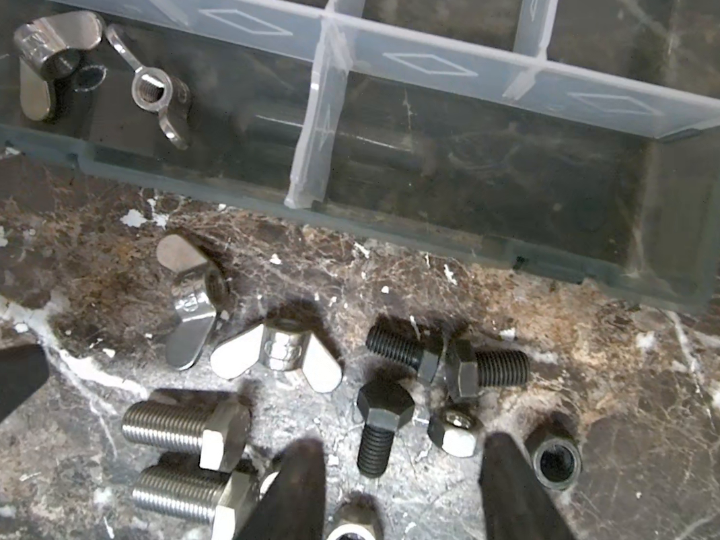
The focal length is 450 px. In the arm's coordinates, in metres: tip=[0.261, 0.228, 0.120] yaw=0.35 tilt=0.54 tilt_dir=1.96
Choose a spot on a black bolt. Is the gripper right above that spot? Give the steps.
Black bolt: at (379, 429)
Spot straight below the gripper: (410, 349)
Error right in the picture ≈ -0.013 m
Error up in the picture ≈ -0.029 m
Picture right, in the arm's axes = (cos(yaw), sin(yaw)) = (cos(0.35), sin(0.35)) = (0.939, 0.343)
Picture up, in the arm's axes = (-sin(yaw), cos(yaw)) = (-0.343, 0.939)
Move = error right × picture right + error up × picture up = -0.013 × (0.939, 0.343) + (-0.029) × (-0.343, 0.939) = (-0.002, -0.032) m
New position = tip + move = (0.261, 0.228) + (-0.002, -0.032) = (0.259, 0.196) m
Distance to move = √((-0.002)² + (-0.032)²) = 0.032 m
Lined up (within 0.02 m)? 0.032 ≥ 0.02, so no
